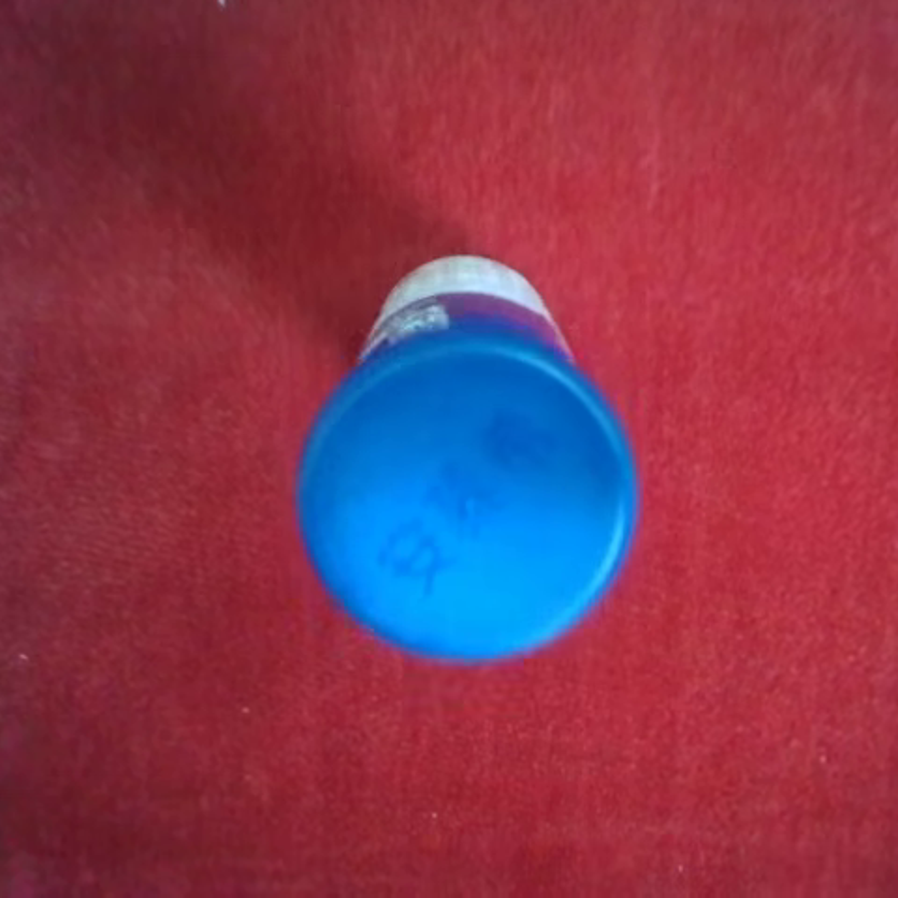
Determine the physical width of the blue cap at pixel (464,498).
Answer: 4.9 centimeters
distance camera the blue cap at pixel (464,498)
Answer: Looks like 16.6 centimeters.
